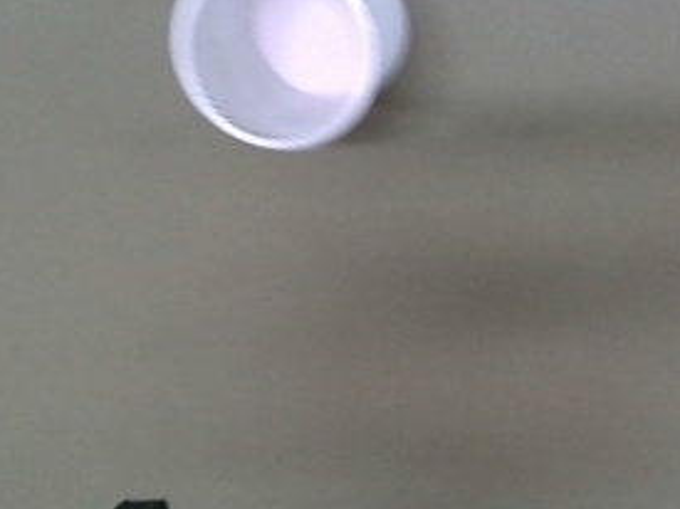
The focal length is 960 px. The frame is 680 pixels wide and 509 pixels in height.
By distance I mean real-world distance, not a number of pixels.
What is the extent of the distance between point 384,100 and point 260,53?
0.069m

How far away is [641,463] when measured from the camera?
1.842 feet

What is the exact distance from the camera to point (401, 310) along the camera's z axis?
55.8cm

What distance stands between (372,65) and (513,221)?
0.452ft

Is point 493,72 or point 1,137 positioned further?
point 1,137

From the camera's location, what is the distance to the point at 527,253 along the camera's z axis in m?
0.528

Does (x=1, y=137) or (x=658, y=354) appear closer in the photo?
(x=658, y=354)

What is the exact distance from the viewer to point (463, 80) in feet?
1.637

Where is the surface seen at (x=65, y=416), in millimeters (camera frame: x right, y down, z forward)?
(-163, 97, 636)

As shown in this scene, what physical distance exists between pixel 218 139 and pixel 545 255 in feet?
0.627

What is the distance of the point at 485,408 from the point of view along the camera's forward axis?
57.0cm

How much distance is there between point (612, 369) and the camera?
0.543m

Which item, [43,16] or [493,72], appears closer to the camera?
[493,72]

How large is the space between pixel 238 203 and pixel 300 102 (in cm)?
7.9

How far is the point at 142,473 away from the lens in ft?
2.100

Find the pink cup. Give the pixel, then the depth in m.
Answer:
[285,48], 0.511 m

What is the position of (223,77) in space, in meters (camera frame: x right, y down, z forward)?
(-0.055, -0.085, 0.472)

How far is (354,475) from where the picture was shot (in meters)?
0.607
